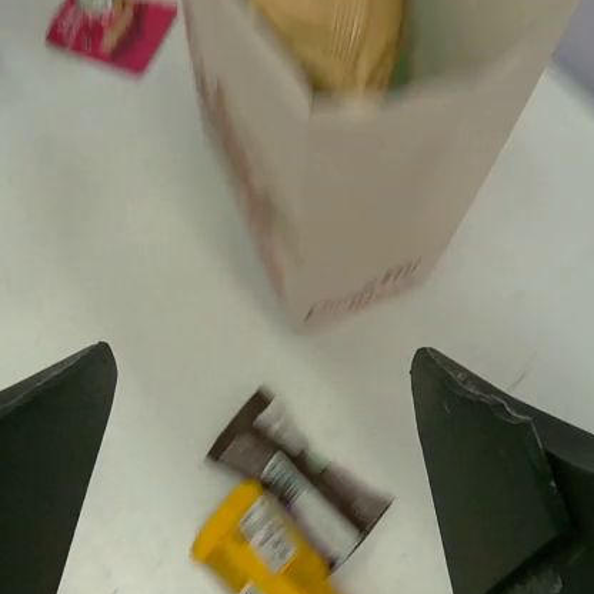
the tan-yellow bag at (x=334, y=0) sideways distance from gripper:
right by 3 cm
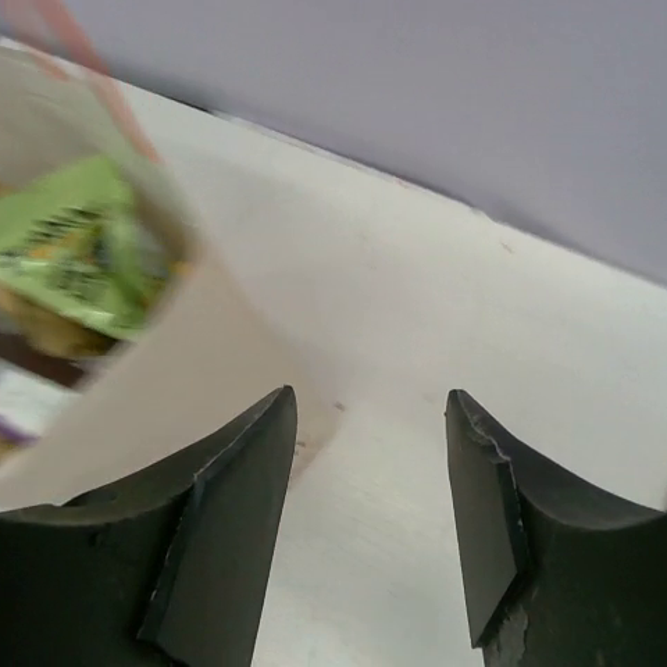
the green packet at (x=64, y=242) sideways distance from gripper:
left by 15 cm
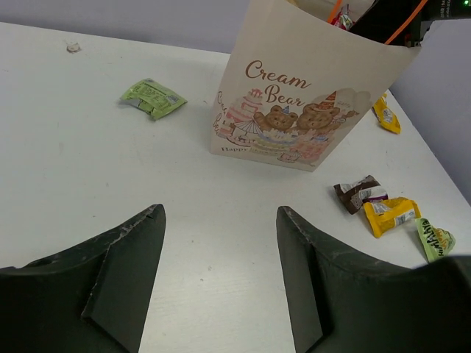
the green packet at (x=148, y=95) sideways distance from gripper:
left by 14 cm
